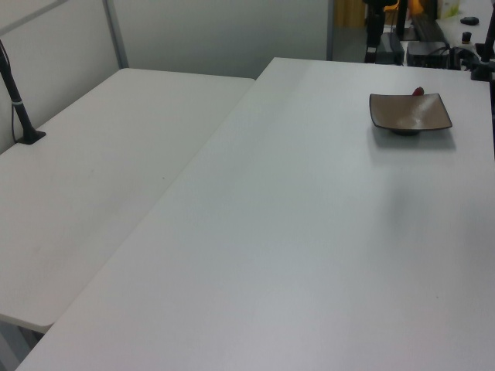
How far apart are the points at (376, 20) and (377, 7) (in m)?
0.035
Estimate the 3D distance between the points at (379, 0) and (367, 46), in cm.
9.4
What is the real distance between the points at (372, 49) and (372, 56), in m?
0.014
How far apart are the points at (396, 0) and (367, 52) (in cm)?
11.6
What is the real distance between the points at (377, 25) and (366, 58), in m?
0.076
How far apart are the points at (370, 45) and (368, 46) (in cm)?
2.4
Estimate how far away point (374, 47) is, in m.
0.996
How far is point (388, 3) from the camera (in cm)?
96.4
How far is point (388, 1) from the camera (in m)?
0.962
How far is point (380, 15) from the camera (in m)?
0.973
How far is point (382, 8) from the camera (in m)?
0.968
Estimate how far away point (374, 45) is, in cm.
97.9
